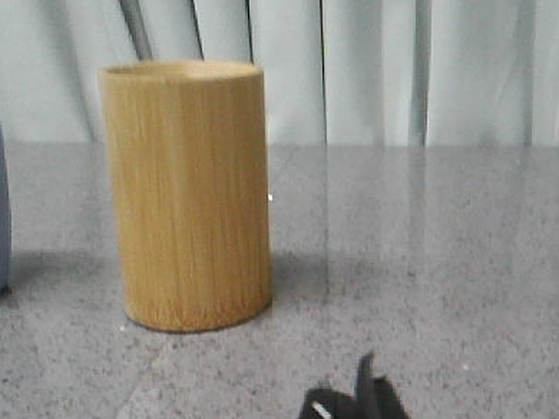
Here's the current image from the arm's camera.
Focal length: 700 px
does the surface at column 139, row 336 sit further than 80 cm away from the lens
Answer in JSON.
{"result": false}
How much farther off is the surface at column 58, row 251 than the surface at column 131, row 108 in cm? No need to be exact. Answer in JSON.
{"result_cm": 16}
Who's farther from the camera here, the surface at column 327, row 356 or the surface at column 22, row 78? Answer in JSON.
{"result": "surface at column 22, row 78"}
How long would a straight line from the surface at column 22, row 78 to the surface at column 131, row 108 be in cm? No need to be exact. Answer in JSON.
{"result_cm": 53}
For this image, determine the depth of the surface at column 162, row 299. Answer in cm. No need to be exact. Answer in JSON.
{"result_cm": 36}
